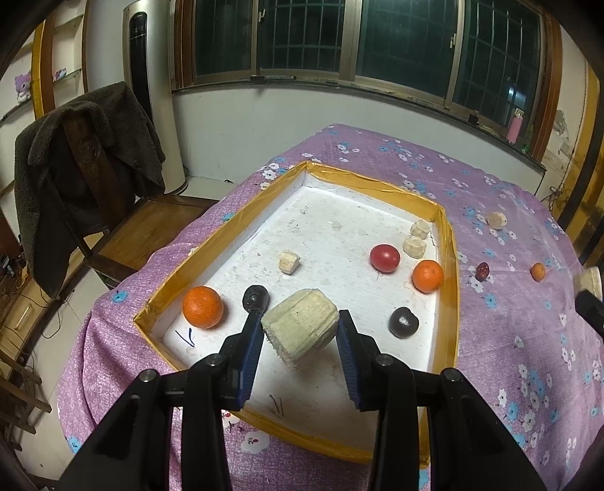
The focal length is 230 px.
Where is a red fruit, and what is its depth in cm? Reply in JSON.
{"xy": [384, 258], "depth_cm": 22.0}
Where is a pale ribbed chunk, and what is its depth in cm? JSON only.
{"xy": [299, 332], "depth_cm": 9.4}
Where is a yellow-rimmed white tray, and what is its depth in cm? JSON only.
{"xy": [449, 241], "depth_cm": 23.2}
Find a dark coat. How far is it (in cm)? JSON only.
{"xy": [128, 124], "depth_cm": 55.6}
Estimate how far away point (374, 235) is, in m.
0.28
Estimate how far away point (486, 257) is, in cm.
26.4
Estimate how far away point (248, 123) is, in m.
1.36
